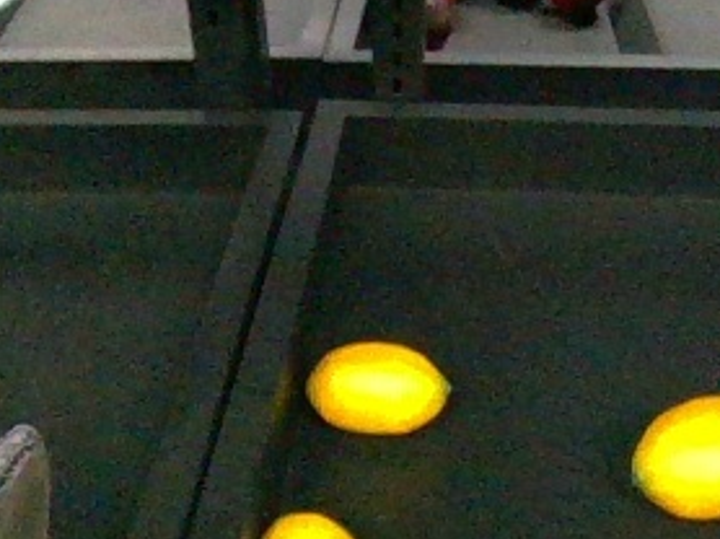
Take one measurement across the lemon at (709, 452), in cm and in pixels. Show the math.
Real span ≈ 6.9 cm
Opposite edges: (709, 397), (709, 519)
Span in the image = 519 - 397 = 122 px
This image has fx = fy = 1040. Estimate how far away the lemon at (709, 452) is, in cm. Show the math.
Distance = focal length · real span / span in the image = 1040 · 6.9 / 122 = 58.8 cm
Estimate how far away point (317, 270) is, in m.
0.739
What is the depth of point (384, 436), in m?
0.652
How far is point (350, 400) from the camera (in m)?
0.634
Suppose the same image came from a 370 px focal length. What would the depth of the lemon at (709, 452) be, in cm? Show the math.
Distance = focal length · real span / span in the image = 370 · 6.9 / 122 = 20.9 cm
